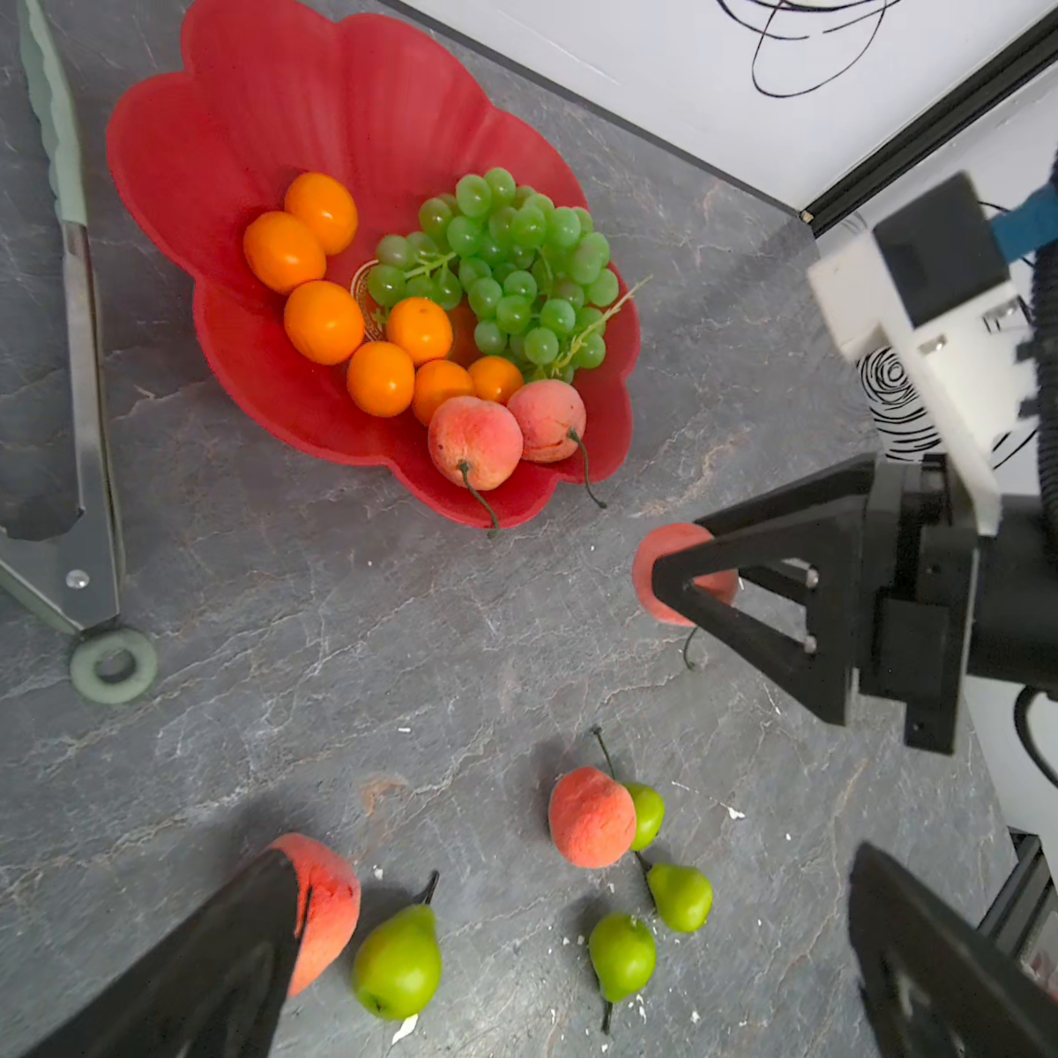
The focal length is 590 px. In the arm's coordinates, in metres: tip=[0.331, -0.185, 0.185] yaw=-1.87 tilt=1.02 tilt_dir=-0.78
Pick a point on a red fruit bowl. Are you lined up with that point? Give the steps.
Red fruit bowl: at (296, 93)
Spot straight below the gripper: (286, 834)
Offset right in the picture ≈ -0.055 m
Offset up in the picture ≈ 0.299 m
Picture right, in the arm's axes = (cos(yaw), sin(yaw)) = (cos(-1.87), sin(-1.87)) = (-0.295, -0.956)
Picture up, in the arm's axes = (-sin(yaw), cos(yaw)) = (0.956, -0.295)
Move = offset right * picture right + offset up * picture up = -0.055 * (-0.295, -0.956) + 0.299 * (0.956, -0.295) = (0.302, -0.036) m
Target = tip + move = (0.331, -0.185) + (0.302, -0.036) = (0.633, -0.221) m
Distance to move = sqrt(0.302^2 + (-0.036)^2) = 0.304 m
Lined up (within 0.02 m)? 0.304 >= 0.02, so no
